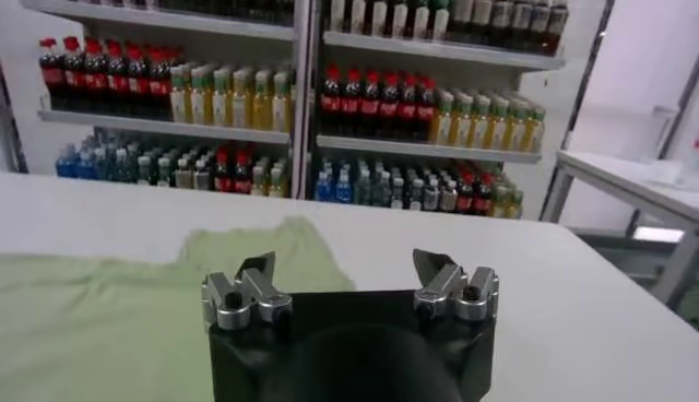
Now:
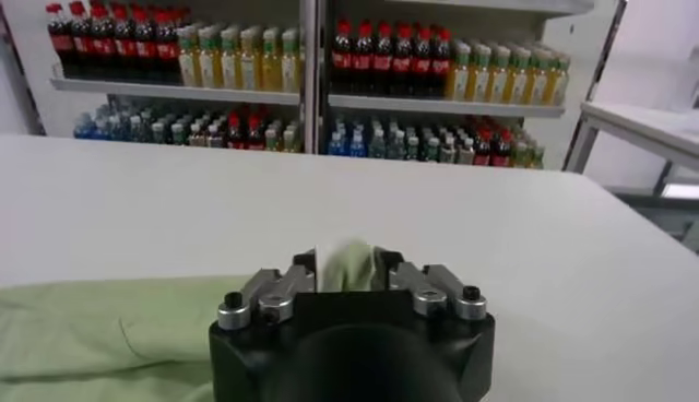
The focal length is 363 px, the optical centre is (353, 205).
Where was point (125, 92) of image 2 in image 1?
[112, 125]
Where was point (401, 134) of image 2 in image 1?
[386, 175]
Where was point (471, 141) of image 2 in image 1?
[454, 183]
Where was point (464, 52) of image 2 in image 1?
[448, 100]
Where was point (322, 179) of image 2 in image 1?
[314, 226]
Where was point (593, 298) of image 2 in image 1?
[577, 354]
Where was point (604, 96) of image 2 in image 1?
[577, 144]
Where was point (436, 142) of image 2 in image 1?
[420, 183]
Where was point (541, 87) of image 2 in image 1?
[519, 135]
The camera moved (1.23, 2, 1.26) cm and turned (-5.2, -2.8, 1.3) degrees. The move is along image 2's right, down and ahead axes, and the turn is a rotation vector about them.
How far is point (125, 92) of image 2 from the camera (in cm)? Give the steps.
Match in image 1: (112, 125)
Lens distortion: small
With the camera's turn undone = (112, 125) rotated by (5.2, 2.8, -1.3) degrees = (129, 98)
Parallax in y = 98 - 92 = 6 px, too small to triangulate
Depth ≈ 129.2 cm
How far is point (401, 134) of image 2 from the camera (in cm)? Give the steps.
Match in image 1: (386, 175)
Lens distortion: small
With the camera's turn undone = (386, 175) rotated by (5.2, 2.8, -1.3) degrees = (403, 140)
Parallax in y = 140 - 134 = 6 px, too small to triangulate
Depth ≈ 138.3 cm
